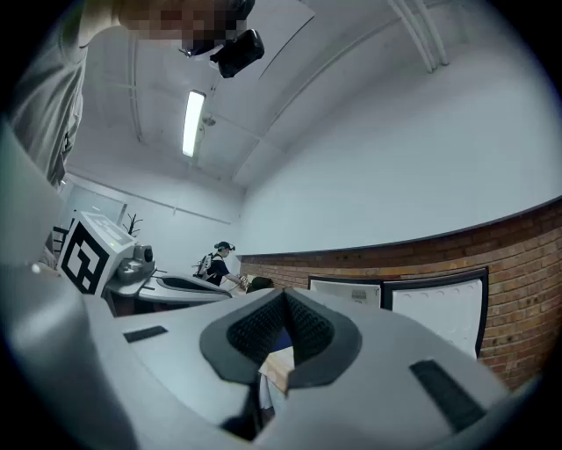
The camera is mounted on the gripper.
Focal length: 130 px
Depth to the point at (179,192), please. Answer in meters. 2.427m
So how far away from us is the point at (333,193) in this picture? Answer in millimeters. 1069mm
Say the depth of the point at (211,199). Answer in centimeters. 284.0cm
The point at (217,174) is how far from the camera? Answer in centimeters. 296.0cm
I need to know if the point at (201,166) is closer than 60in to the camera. No
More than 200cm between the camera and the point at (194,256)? Yes
